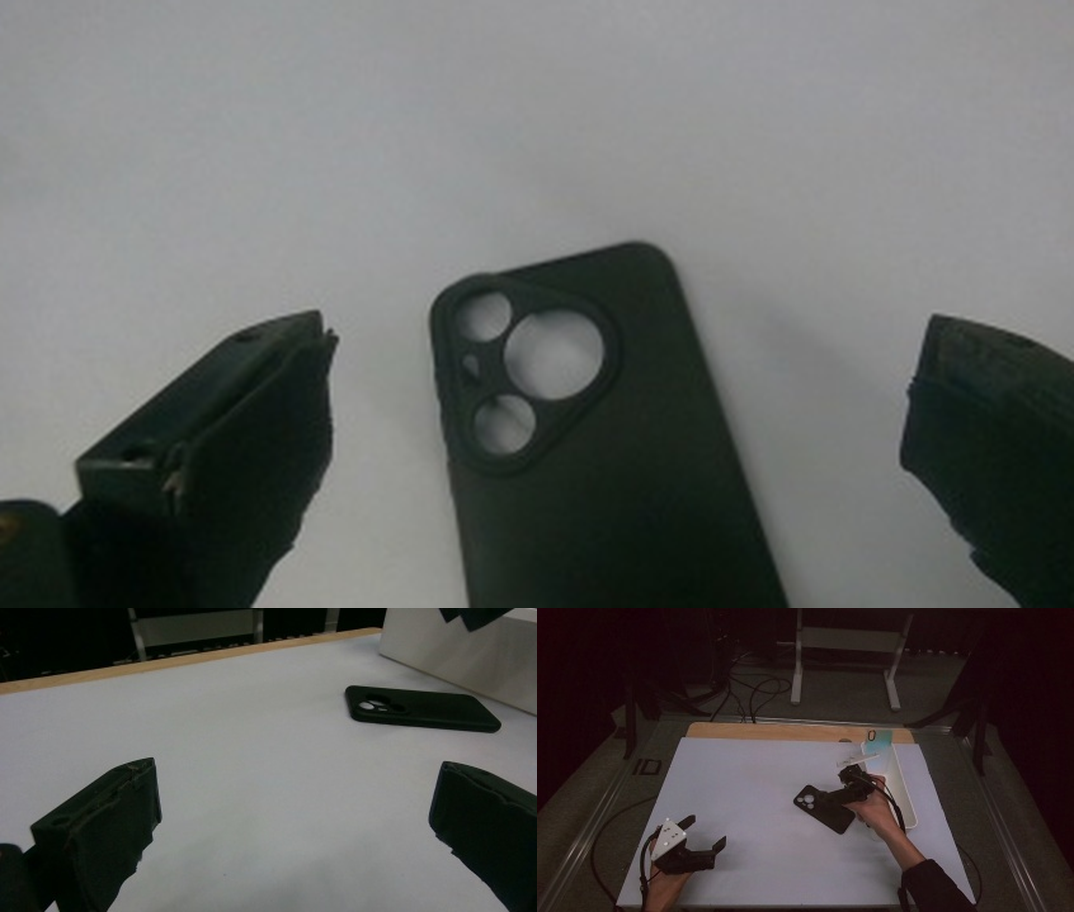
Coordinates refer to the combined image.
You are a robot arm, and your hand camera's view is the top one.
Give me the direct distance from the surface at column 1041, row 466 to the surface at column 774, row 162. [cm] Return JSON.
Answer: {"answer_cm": 17.8}
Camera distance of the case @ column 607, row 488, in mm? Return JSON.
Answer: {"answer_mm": 179}
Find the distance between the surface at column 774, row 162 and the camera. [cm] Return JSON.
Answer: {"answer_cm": 23.1}
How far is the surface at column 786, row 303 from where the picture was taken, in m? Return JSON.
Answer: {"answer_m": 0.207}
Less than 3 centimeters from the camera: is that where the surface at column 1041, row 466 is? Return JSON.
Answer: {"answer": false}
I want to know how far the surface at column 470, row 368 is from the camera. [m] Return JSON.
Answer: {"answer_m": 0.200}
